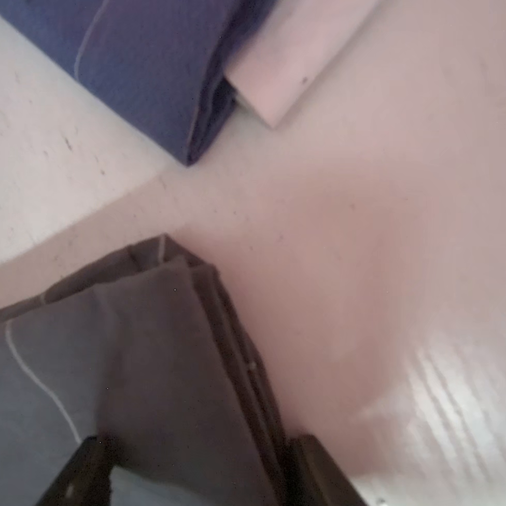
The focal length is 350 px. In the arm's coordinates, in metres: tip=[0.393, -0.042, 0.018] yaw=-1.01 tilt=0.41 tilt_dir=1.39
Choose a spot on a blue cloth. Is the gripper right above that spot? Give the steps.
Blue cloth: pixel (142, 17)
Going straight down, the gripper lands at: (212, 457)
Offset right in the picture ~ -0.016 m
Offset up in the picture ~ 0.102 m
Picture right, in the arm's axes = (cos(yaw), sin(yaw)) = (cos(-1.01), sin(-1.01)) = (0.532, -0.847)
Picture up, in the arm's axes = (-sin(yaw), cos(yaw)) = (0.847, 0.532)
Move = offset right * picture right + offset up * picture up = -0.016 * (0.532, -0.847) + 0.102 * (0.847, 0.532) = (0.078, 0.068) m
Target = tip + move = (0.393, -0.042) + (0.078, 0.068) = (0.471, 0.026) m
Length of the move = sqrt(0.078**2 + 0.068**2) = 0.103 m
Lined up (within 0.02 m)? 0.103 >= 0.02, so no
